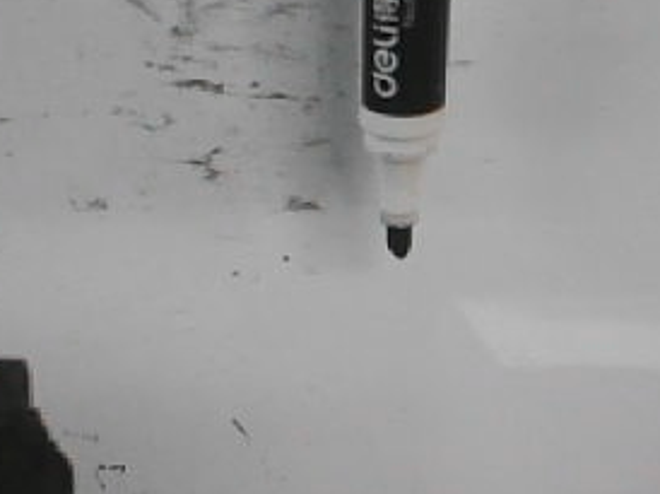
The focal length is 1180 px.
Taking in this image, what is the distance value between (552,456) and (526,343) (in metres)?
0.03

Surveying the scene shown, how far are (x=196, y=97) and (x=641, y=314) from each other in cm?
10.1

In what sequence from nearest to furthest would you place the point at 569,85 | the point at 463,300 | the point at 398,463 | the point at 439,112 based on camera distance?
the point at 439,112 < the point at 569,85 < the point at 463,300 < the point at 398,463

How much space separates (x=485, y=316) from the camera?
0.799 feet

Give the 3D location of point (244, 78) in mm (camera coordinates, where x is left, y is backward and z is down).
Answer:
(16, -216, -31)

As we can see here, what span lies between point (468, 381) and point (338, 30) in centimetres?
8.4

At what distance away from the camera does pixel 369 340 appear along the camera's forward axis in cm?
24.7

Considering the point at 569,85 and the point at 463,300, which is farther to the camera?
the point at 463,300

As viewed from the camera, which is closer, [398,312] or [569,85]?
[569,85]

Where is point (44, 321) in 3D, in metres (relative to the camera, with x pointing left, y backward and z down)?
(0.058, -0.244, 0.015)

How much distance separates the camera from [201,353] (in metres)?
0.25

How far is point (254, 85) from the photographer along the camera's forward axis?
0.713 feet

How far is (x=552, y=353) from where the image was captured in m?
0.25

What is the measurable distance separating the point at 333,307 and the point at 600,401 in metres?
0.06

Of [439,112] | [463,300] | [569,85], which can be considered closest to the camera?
[439,112]

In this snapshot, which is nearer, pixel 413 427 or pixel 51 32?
pixel 51 32

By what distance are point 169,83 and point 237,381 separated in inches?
2.72

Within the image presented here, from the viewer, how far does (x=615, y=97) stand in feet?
0.71

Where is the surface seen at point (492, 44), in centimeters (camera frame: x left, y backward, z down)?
(-3.0, -21.2, -3.7)

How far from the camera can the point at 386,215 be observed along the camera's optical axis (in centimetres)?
20.5

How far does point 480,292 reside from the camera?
0.24m

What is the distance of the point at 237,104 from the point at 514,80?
52 millimetres

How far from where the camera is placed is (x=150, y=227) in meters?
0.23
